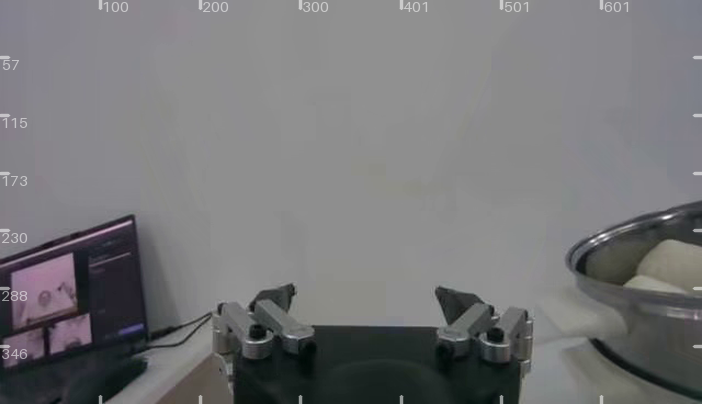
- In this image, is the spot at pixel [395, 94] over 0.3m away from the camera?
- yes
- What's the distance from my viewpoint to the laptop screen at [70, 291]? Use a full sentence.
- Seen from the camera, the laptop screen at [70, 291] lies at a depth of 0.730m.
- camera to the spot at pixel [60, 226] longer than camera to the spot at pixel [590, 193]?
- yes
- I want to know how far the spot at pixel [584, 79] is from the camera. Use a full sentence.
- The distance from the camera to the spot at pixel [584, 79] comes out to 0.610m.
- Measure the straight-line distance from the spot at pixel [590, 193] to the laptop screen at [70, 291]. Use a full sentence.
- Going straight from the spot at pixel [590, 193] to the laptop screen at [70, 291] covers 1.011m.
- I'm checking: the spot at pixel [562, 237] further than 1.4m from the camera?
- no
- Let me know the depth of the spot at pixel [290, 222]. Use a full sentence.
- The distance from the camera to the spot at pixel [290, 222] comes out to 0.706m.
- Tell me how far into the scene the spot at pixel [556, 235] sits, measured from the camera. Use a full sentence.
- The z-distance from the camera to the spot at pixel [556, 235] is 0.627m.
